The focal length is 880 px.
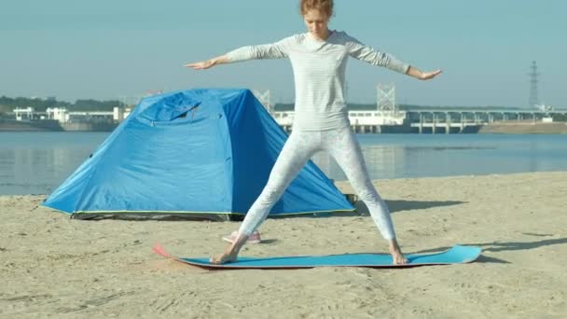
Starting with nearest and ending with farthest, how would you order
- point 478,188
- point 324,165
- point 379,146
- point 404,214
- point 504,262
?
point 504,262
point 404,214
point 478,188
point 324,165
point 379,146

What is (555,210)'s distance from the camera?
969 centimetres

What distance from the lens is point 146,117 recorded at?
9.30 meters

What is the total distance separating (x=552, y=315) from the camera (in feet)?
14.1

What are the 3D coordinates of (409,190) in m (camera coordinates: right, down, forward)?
(1.94, 0.48, 13.49)

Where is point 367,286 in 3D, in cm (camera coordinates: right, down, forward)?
(46, 70, 481)

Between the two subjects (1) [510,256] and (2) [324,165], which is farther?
(2) [324,165]

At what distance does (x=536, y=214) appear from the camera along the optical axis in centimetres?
917

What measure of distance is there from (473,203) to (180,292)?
6724 millimetres

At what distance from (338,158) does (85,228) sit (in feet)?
11.7

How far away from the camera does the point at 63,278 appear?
541 cm

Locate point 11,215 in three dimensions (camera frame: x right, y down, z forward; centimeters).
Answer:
(-295, 61, 950)

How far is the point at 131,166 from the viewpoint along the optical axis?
353 inches

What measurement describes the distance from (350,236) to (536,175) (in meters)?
10.7

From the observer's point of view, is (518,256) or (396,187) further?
(396,187)

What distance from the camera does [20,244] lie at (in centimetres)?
714

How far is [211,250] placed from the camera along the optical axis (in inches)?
266

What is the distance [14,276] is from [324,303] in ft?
7.21

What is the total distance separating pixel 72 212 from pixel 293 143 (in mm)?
4324

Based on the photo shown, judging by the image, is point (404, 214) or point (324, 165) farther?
point (324, 165)

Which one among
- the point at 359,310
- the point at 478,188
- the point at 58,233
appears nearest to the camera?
the point at 359,310

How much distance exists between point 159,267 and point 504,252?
250cm

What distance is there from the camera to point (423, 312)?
14.1 feet
